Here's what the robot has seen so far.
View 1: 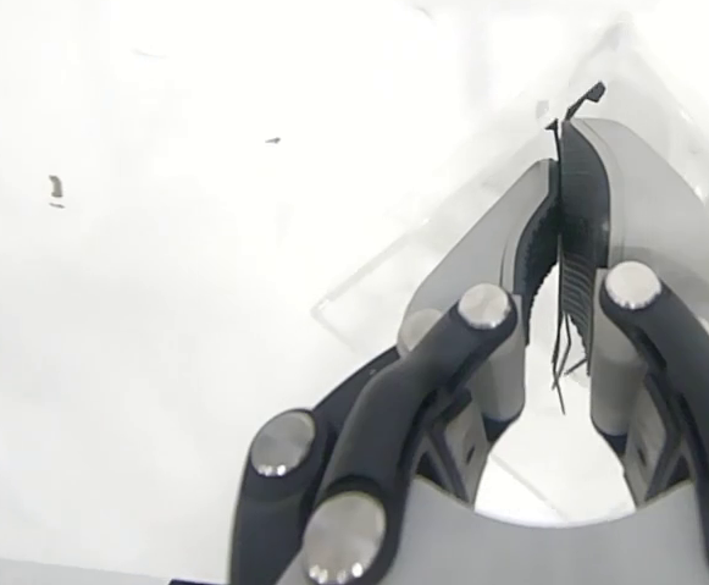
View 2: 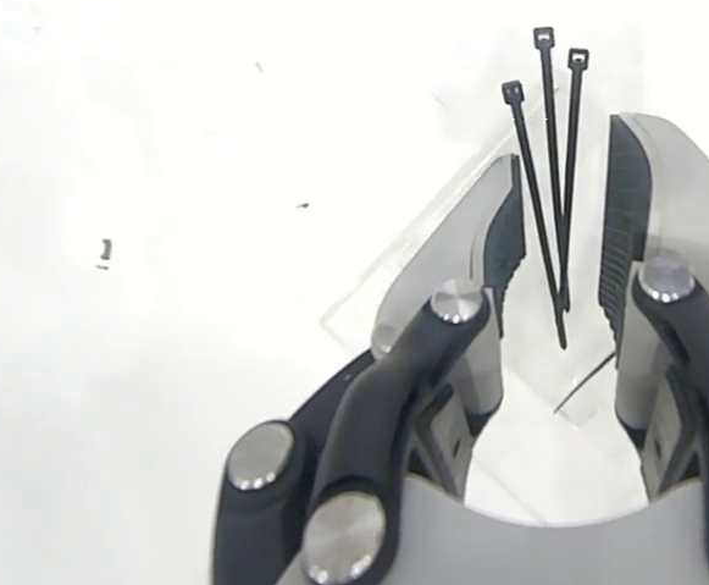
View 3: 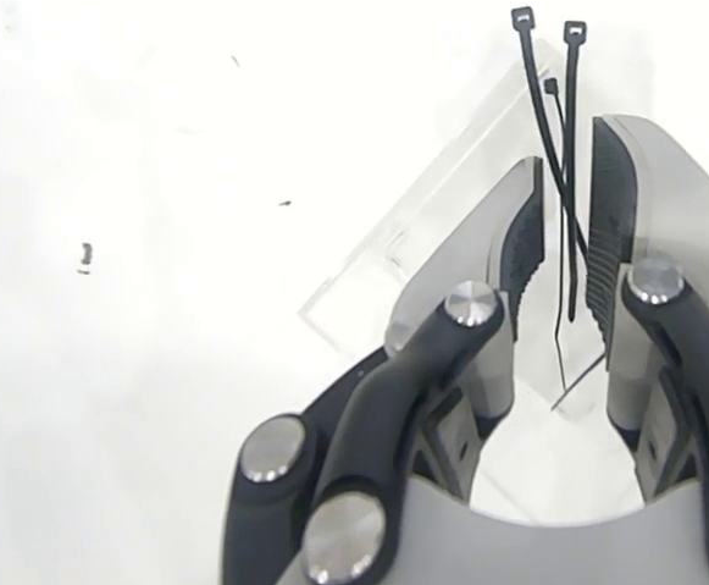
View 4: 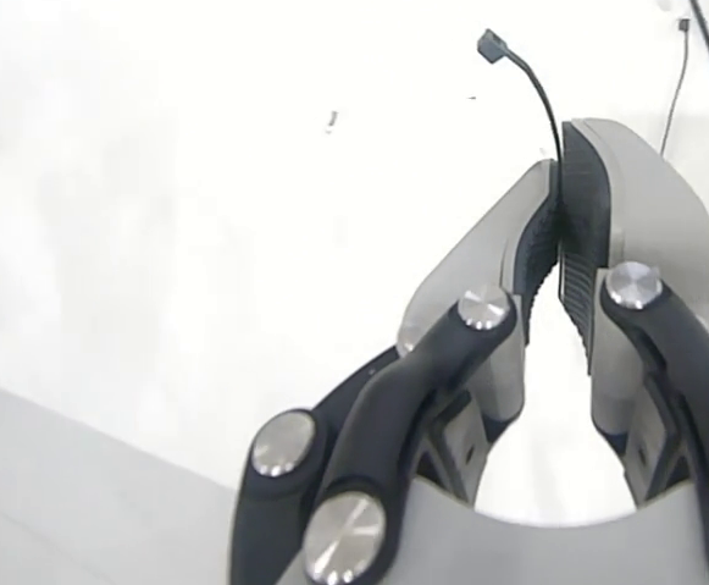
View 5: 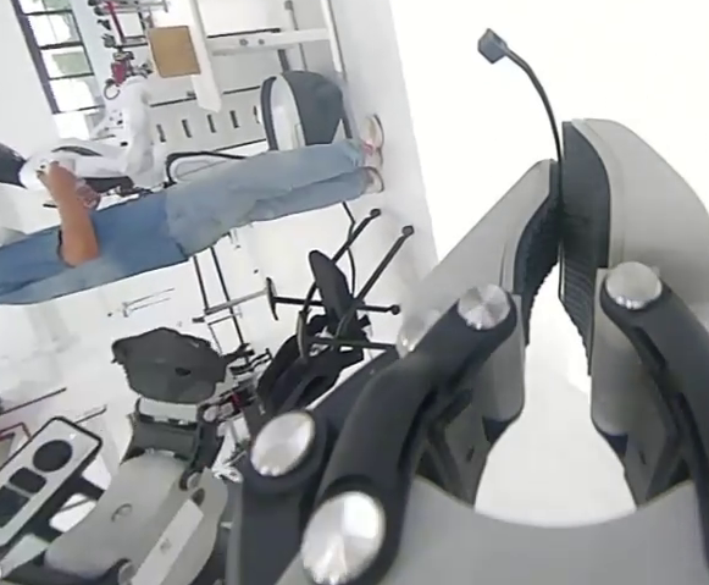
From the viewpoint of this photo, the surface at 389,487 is three inches away.
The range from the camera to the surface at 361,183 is one hundred fourteen inches.
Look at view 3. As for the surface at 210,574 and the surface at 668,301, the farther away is the surface at 210,574.
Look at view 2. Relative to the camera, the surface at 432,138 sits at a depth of seven inches.
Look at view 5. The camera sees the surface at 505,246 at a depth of four inches.
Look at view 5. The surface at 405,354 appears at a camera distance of four inches.
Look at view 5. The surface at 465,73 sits eighteen inches from the camera.
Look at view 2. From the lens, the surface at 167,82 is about eight inches away.
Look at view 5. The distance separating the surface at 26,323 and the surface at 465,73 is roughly two hundred seventy-eight inches.
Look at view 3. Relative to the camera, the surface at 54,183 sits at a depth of nine inches.
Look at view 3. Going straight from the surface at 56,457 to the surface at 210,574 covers three inches.
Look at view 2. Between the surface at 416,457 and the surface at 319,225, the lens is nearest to the surface at 416,457.
